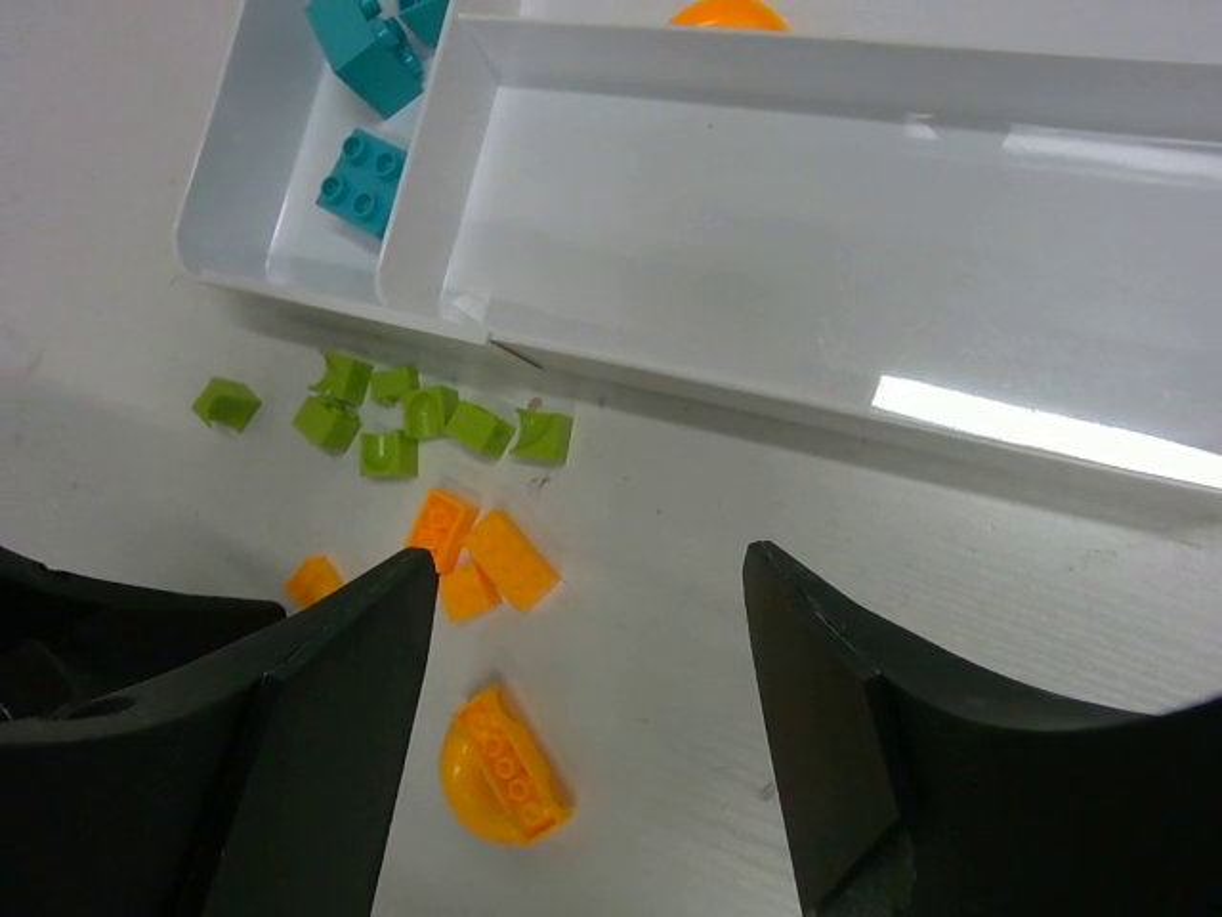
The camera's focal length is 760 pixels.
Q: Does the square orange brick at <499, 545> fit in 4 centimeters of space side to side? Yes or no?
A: Yes.
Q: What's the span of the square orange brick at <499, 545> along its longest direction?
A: 3.2 centimeters.
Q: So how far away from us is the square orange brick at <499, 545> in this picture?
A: 24.8 centimeters.
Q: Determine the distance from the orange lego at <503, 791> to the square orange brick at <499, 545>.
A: 7.9 centimeters.
